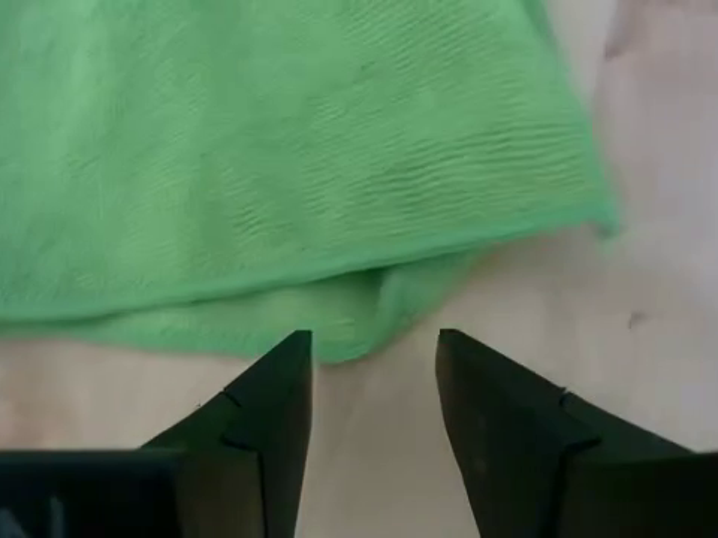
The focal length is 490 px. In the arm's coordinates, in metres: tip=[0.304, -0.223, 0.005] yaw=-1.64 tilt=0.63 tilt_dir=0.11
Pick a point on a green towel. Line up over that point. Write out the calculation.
Green towel: pixel (211, 174)
Where the gripper would land: (370, 361)
Offset right in the picture: about -0.041 m
Offset up in the picture: about 0.050 m
Picture right, in the arm's axes = (cos(yaw), sin(yaw)) = (cos(-1.64), sin(-1.64)) = (-0.069, -0.998)
Picture up, in the arm's axes = (-sin(yaw), cos(yaw)) = (0.998, -0.069)
Move = offset right * picture right + offset up * picture up = -0.041 * (-0.069, -0.998) + 0.050 * (0.998, -0.069) = (0.053, 0.037) m
Target = tip + move = (0.304, -0.223) + (0.053, 0.037) = (0.357, -0.186) m
Length of the move = sqrt(0.053^2 + 0.037^2) = 0.065 m
Lined up before the move (within 0.02 m)? 0.065 >= 0.02, so no
